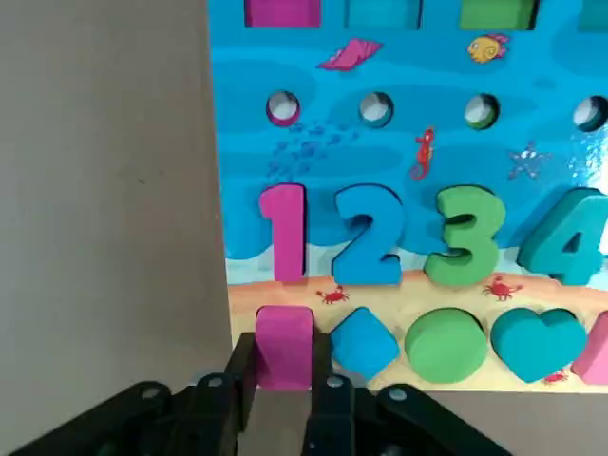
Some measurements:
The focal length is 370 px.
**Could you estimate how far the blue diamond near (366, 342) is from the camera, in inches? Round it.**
6 inches

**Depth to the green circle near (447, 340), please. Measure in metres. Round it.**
0.15 metres

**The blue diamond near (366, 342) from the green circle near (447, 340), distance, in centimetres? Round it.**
3 centimetres

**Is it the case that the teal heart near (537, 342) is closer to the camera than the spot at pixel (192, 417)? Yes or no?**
No

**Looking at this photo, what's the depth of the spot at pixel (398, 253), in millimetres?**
141 millimetres

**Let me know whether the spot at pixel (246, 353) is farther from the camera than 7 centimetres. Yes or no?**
Yes

